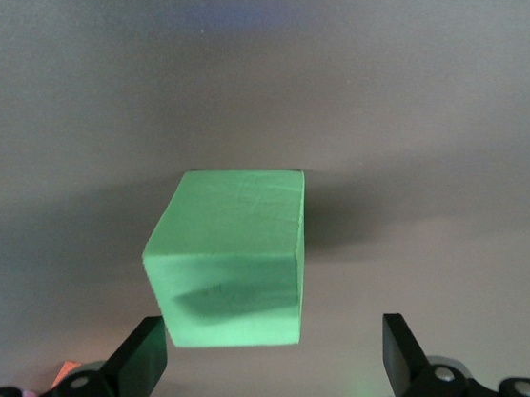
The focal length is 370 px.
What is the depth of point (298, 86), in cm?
16.0
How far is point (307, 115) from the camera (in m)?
0.168
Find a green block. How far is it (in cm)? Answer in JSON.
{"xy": [224, 252], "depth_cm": 13.5}
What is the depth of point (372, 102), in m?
0.163
